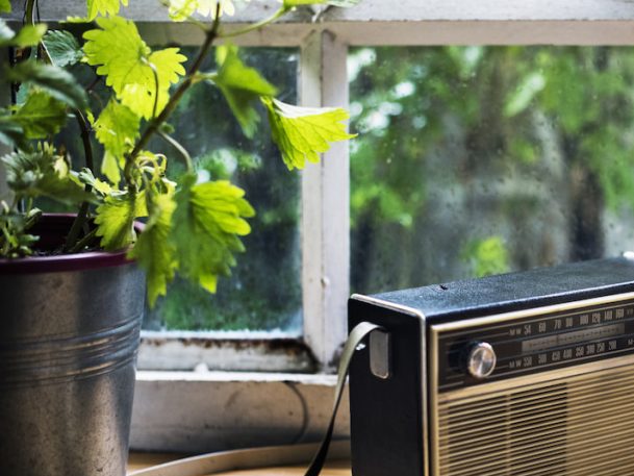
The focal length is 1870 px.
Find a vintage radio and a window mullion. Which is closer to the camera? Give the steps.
Vintage radio: pixel (528, 398), depth ≈ 140.9 cm
Window mullion: pixel (325, 204), depth ≈ 161.9 cm
Depths: 140.9 < 161.9
Closer to the camera: vintage radio
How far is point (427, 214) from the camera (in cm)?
165.0
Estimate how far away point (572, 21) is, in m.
1.587
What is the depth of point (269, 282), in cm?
166.2
